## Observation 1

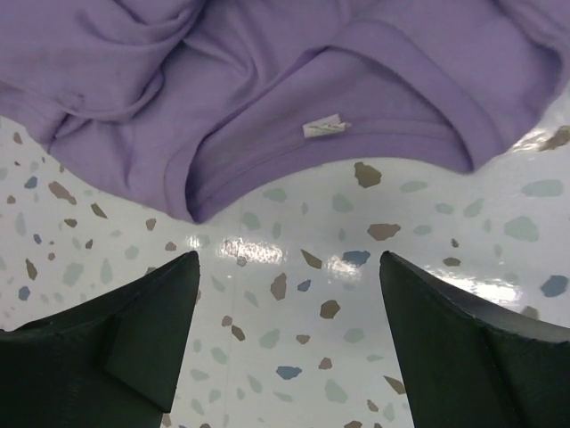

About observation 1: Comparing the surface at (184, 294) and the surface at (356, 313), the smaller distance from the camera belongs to the surface at (184, 294).
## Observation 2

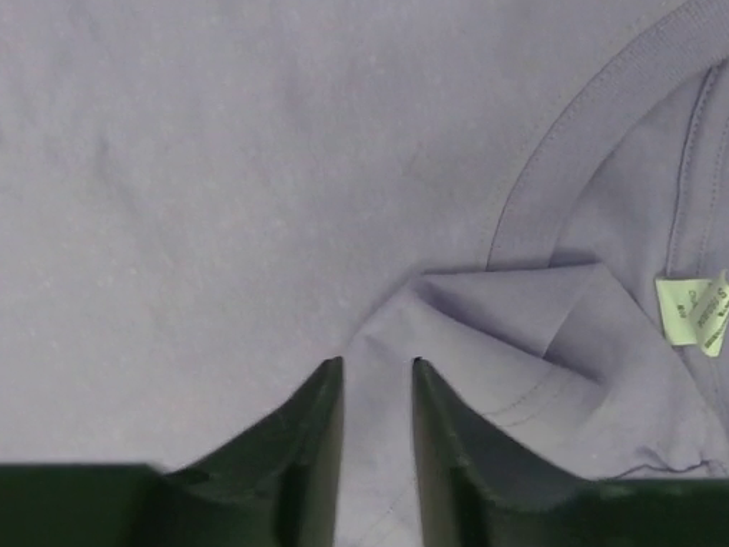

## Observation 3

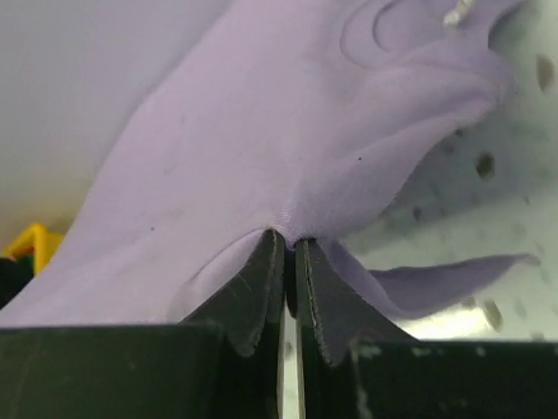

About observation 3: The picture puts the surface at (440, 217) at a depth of 39.4 centimetres.
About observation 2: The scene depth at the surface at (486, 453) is 8.2 centimetres.
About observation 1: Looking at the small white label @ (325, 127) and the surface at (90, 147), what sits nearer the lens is the small white label @ (325, 127).
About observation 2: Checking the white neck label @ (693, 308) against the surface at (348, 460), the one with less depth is the white neck label @ (693, 308).
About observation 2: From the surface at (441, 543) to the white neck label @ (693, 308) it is 14.1 centimetres.
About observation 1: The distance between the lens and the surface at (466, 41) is 20.6 centimetres.
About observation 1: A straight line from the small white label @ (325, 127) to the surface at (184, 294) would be 14.9 centimetres long.
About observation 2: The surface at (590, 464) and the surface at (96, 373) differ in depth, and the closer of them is the surface at (590, 464).
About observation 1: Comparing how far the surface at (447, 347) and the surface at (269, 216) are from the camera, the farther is the surface at (269, 216).
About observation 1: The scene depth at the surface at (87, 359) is 6.9 centimetres.
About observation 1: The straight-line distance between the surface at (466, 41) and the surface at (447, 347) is 19.3 centimetres.
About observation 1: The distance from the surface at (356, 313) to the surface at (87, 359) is 19.9 centimetres.
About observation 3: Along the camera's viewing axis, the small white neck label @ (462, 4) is 35.9 centimetres out.
